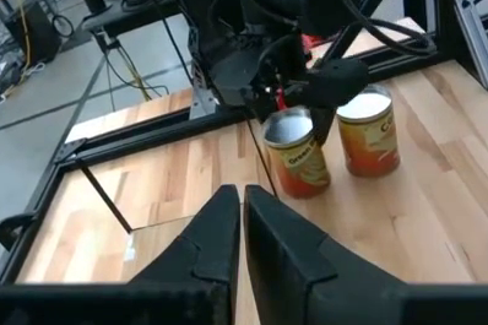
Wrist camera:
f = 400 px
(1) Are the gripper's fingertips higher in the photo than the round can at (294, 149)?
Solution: no
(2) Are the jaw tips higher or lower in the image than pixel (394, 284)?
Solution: higher
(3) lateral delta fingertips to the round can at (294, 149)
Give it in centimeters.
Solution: 9.4 centimeters right
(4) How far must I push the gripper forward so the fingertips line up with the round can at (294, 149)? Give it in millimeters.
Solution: roughly 336 millimeters
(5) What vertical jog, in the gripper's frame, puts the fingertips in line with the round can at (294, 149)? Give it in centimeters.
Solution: 12.2 centimeters down
